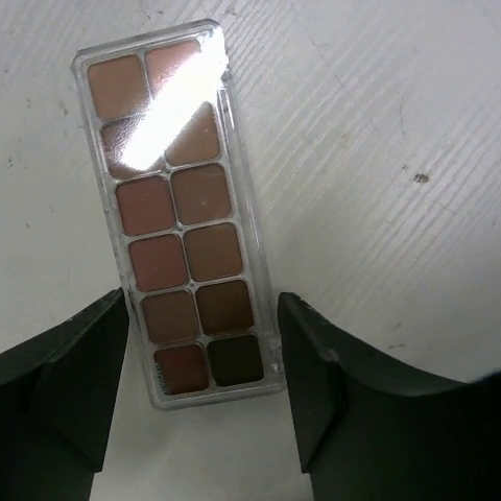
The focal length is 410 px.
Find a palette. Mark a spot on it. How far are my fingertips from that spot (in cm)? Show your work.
Where the fingertips would meet: pixel (210, 300), depth ≈ 14.9 cm
Palette: pixel (174, 182), depth ≈ 14.8 cm
Forward = object depth − fingertip depth = 14.8 − 14.9 = -0.1 cm
Right of the fingertips ≈ -1.3 cm
Down from the fingertips ≈ -4.3 cm
Straight-line distance = √(forward² + right² + down²) = √((-0.1)² + (-1.3)² + (-4.3)²) = 4.5 cm
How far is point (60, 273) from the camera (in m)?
0.157
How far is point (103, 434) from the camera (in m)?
0.111
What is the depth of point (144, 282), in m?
0.154
